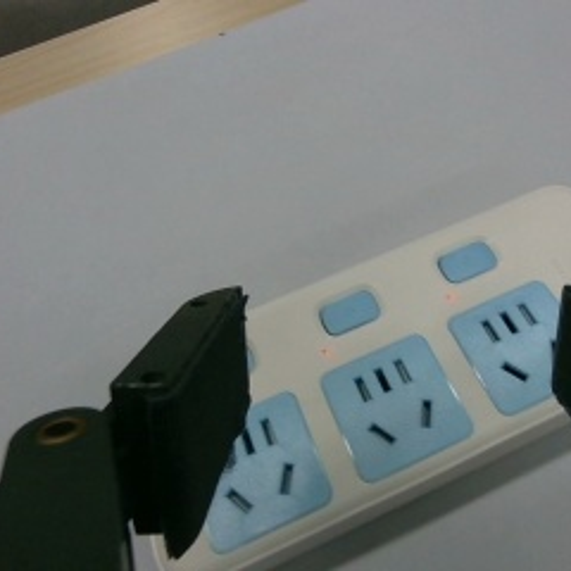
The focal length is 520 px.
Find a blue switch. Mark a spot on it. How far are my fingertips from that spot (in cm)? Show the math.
Where the fingertips would meet: pixel (405, 320), depth ≈ 11.4 cm
Blue switch: pixel (350, 312), depth ≈ 16.4 cm
Forward = object depth − fingertip depth = 16.4 − 11.4 = 5.0 cm
Right of the fingertips ≈ -1.3 cm
Down from the fingertips ≈ 0.1 cm
Straight-line distance = √(forward² + right² + down²) = √(5.0² + (-1.3)² + 0.1²) = 5.2 cm
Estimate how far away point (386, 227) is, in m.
0.217
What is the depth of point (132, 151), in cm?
25.5
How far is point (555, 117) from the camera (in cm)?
24.1
